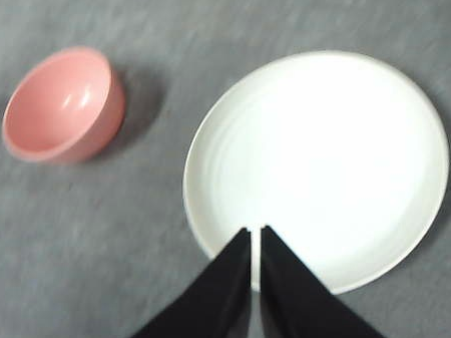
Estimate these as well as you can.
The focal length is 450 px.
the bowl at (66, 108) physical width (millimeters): 119
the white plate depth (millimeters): 367
